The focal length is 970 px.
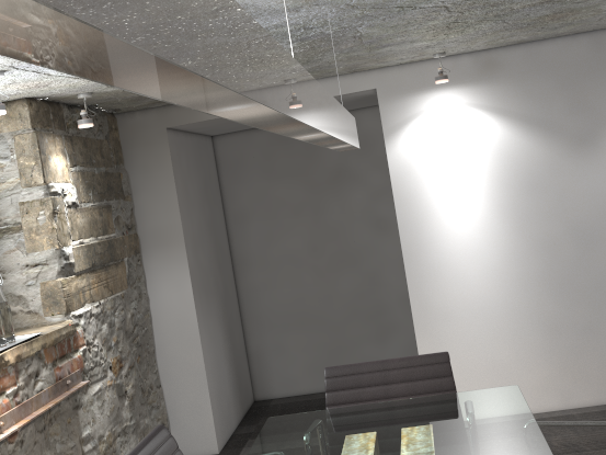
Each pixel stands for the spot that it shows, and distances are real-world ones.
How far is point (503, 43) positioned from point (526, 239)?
1142 mm

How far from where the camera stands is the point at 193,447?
19.6 feet

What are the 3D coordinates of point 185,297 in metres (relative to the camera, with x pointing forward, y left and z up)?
(5.93, 0.72, -0.43)

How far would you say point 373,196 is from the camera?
23.4 ft

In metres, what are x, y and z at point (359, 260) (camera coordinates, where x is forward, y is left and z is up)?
(7.17, -0.42, -0.24)

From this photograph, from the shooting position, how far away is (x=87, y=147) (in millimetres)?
5241

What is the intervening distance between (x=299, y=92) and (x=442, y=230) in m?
4.18

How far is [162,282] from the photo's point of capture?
19.5 ft

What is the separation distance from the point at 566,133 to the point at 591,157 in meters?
0.20

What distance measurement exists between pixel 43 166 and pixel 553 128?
9.51 feet

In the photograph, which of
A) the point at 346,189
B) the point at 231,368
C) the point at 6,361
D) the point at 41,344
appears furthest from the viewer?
the point at 346,189

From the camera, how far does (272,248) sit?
285 inches

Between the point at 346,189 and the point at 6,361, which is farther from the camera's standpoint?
the point at 346,189

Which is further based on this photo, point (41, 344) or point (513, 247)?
point (513, 247)

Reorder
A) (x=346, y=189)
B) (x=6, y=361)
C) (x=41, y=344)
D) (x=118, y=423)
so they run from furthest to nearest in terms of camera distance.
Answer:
(x=346, y=189)
(x=118, y=423)
(x=41, y=344)
(x=6, y=361)

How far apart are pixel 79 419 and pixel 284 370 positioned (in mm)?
2891

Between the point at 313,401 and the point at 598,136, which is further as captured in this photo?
the point at 313,401

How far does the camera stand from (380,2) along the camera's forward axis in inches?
141

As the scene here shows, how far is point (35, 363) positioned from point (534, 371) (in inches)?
117

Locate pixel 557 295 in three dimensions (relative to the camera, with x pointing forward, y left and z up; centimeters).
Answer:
(569, -148, -39)

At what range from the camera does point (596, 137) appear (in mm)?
5614

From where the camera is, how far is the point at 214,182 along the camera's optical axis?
7076 mm

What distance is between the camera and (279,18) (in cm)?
355
